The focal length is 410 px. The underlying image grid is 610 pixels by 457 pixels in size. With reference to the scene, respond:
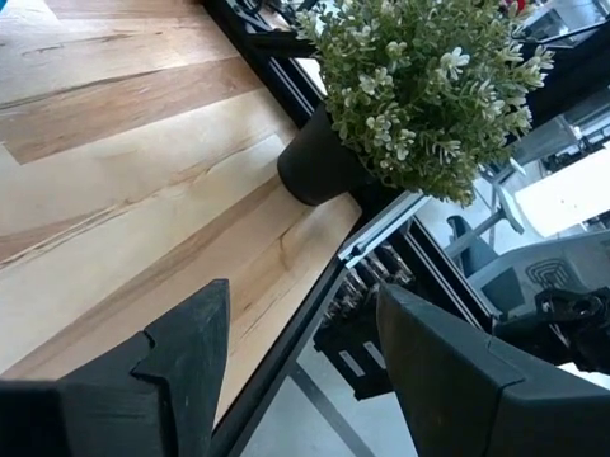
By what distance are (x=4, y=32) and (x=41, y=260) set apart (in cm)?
16.4

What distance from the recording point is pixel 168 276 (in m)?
0.254

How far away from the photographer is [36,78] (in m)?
0.252

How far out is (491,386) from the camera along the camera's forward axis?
6.5 centimetres

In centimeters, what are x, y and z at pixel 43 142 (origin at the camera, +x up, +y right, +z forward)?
(5.2, -15.7, 23.4)

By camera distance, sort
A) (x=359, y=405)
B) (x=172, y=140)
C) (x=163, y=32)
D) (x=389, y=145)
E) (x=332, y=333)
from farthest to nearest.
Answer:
(x=359, y=405) → (x=332, y=333) → (x=163, y=32) → (x=172, y=140) → (x=389, y=145)

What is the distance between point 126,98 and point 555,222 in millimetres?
5261

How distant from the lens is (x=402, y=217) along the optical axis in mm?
420

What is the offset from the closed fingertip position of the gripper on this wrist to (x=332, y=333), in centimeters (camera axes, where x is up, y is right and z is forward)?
(-12.6, 3.6, 46.5)

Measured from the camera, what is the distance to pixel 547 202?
472.4 cm

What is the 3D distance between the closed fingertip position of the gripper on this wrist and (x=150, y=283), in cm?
16.4

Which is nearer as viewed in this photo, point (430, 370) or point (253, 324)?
point (430, 370)

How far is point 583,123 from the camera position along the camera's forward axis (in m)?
4.653

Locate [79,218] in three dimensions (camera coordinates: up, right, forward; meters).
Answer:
(0.006, -0.131, 0.228)

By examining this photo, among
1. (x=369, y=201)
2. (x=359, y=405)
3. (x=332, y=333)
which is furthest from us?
(x=359, y=405)

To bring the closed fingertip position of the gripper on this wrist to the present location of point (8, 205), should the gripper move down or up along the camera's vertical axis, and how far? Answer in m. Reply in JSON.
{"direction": "up", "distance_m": 0.032}

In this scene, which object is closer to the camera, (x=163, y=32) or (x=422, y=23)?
(x=422, y=23)

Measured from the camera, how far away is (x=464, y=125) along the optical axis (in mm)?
288

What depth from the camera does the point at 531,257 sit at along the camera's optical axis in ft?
5.608

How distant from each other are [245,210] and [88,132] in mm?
132

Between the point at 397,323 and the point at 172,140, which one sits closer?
the point at 397,323

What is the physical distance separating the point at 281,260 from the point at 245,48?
26.3cm

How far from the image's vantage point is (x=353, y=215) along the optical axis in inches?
18.47

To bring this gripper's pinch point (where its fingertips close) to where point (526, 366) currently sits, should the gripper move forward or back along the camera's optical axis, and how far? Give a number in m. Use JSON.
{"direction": "back", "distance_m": 0.042}

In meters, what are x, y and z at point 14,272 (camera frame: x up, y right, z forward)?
(-0.022, -0.143, 0.190)

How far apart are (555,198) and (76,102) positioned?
5.281 metres
